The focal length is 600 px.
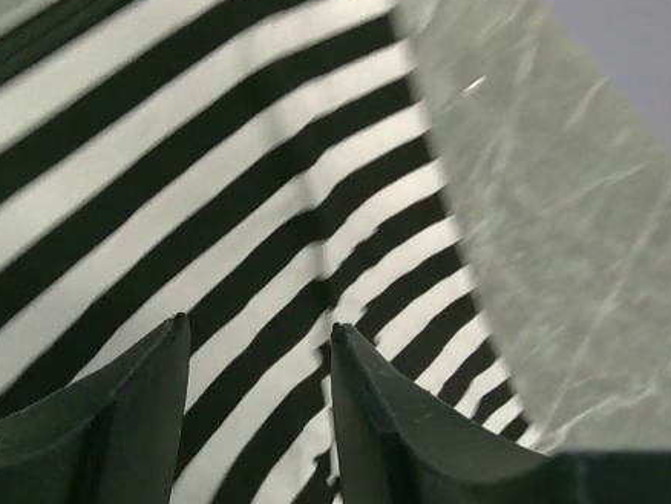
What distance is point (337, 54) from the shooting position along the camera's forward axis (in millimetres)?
346

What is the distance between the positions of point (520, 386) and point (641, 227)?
0.20 metres

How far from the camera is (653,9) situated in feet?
1.41

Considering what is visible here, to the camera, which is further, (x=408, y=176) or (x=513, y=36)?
(x=513, y=36)

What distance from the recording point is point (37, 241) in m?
0.26

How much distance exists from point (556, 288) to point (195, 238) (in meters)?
0.31

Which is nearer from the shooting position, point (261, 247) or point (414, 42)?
point (261, 247)

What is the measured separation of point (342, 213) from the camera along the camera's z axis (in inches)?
14.02

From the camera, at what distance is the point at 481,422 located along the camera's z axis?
1.465ft

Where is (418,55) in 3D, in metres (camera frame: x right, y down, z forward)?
(0.051, -0.123, 0.383)

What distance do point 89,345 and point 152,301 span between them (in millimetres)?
36

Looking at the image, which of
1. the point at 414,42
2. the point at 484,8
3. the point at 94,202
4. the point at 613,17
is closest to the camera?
the point at 94,202

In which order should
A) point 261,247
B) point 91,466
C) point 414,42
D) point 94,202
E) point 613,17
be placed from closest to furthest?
point 91,466
point 94,202
point 261,247
point 414,42
point 613,17

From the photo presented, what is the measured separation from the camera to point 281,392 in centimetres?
34.0

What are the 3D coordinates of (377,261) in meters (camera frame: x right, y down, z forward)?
(0.025, 0.006, 0.375)

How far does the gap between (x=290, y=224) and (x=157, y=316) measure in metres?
0.09

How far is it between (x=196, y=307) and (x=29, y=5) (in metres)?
0.16

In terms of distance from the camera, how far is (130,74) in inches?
10.87

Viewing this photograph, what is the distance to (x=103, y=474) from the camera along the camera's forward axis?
0.08 m

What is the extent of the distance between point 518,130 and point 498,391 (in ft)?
0.63

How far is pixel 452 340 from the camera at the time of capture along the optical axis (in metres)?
0.42

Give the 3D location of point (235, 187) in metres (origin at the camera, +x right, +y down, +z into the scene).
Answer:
(-0.053, -0.034, 0.313)

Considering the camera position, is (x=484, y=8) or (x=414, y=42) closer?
(x=414, y=42)
